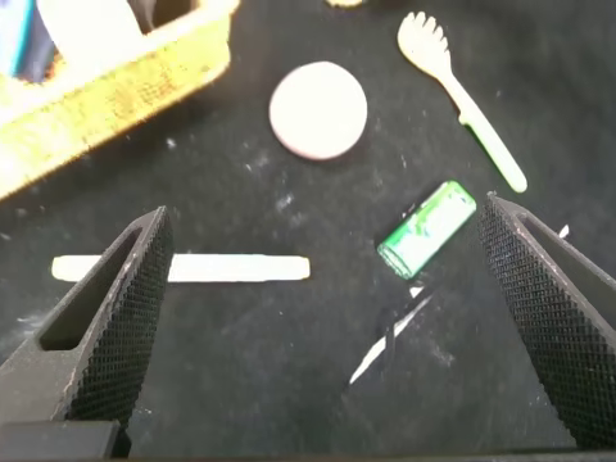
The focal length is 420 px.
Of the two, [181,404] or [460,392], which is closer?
[181,404]

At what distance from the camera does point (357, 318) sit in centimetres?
28.3

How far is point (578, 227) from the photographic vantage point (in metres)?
0.36

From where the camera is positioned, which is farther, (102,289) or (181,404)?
(181,404)

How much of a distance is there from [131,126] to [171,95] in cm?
3.5

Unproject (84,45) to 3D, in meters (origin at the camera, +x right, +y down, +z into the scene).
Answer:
(-0.136, -0.113, 0.244)

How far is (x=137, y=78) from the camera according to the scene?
0.25 meters

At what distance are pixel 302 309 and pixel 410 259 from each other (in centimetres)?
8.2

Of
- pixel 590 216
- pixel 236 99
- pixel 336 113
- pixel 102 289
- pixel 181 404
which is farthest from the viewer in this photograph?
pixel 590 216

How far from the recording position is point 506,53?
15.84 inches

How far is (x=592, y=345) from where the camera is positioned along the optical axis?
7.8cm

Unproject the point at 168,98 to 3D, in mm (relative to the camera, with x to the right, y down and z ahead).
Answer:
(-99, -94, 289)

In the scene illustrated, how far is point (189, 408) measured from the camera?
9.40 inches

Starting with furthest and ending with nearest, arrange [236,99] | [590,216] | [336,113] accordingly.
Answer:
1. [590,216]
2. [236,99]
3. [336,113]

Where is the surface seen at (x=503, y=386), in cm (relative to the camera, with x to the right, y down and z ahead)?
(13.6, 10.9, 29.4)

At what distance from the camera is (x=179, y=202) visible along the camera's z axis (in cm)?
27.6

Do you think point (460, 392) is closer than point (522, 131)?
Yes

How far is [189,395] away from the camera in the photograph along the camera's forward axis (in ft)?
0.79

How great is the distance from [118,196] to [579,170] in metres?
0.39

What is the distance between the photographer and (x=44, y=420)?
0.06 m

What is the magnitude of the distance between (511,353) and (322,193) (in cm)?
17.9

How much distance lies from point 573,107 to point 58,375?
47.0 cm

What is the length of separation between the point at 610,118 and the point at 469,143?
17.2cm
